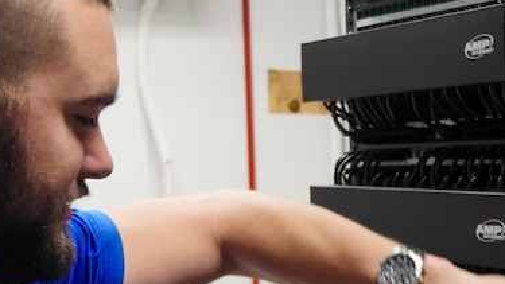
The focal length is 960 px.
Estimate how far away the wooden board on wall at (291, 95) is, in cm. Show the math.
Edges: (268, 110), (327, 110)
Actual span: about 16.5 cm
Span in pixels = 327 - 268 = 59 px
Distance = focal length * actual span / span in pixels = 960 * 16.5 / 59 = 268.5 cm
